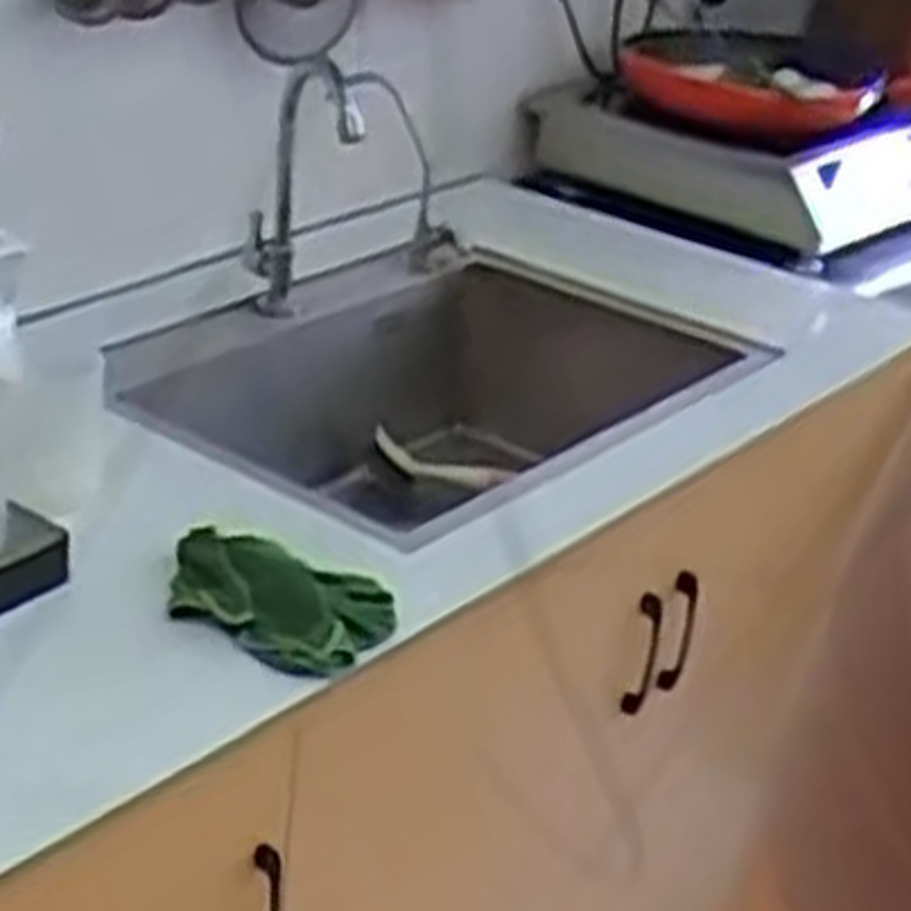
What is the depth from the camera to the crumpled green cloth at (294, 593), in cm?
120.7
